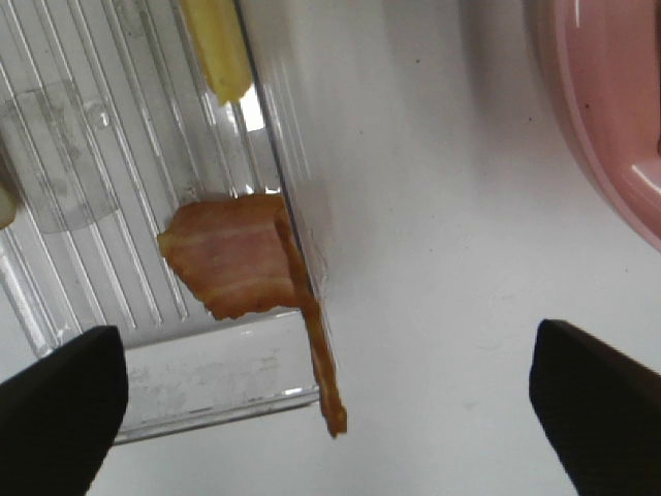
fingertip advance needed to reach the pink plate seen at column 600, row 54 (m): 0.08
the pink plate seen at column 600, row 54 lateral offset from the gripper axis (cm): right by 9
